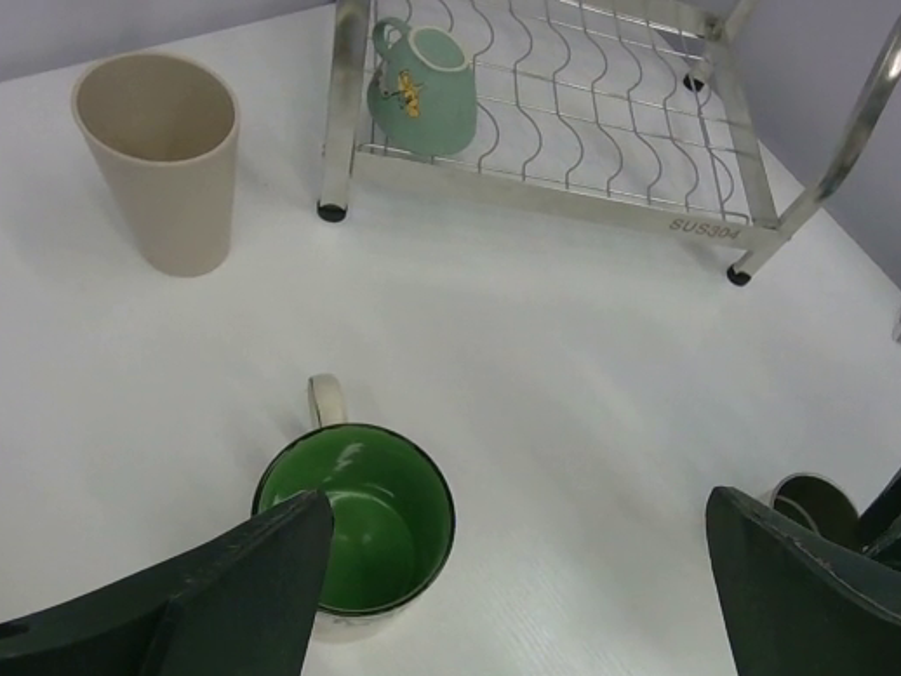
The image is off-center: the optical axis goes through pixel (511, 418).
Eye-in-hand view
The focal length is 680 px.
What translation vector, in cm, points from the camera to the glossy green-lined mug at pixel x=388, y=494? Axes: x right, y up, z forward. (-7.9, -4.9, 43.7)
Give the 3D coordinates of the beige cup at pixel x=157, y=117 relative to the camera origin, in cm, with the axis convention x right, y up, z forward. (-22.6, 19.2, 42.8)
